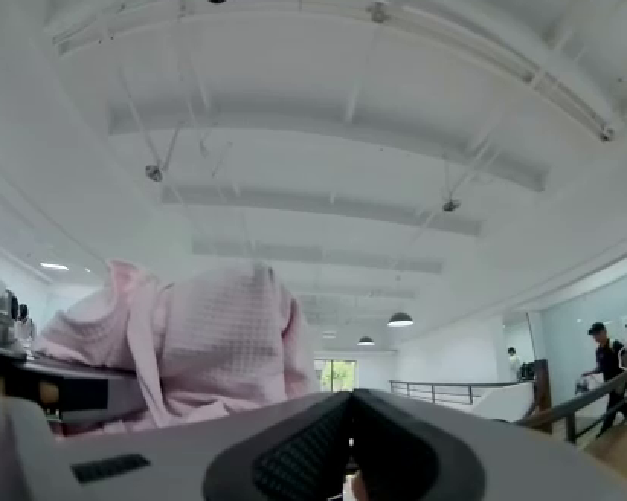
In three-dimensional space, how far apart are point (507, 167) and point (258, 246)? Tell me briefly.
Close to 4.44 m.
Which is the far one, point (540, 171) or point (258, 246)? Answer in a sentence.
My answer is point (258, 246).
What's the spatial distance between point (337, 339) and point (217, 156)? Tell me briefly.
Close to 5.46 m.
Is point (217, 156) more in the foreground than point (440, 98)?
Nope.
Estimate the camera's range to point (507, 167). Tell me briefly.
Close to 2.25 m.
Does point (545, 277) fall at a range of less than 0.9 m from the camera?
Nope.
What's the camera's distance to point (337, 339)? Tell me briefly.
Roughly 6.29 m.
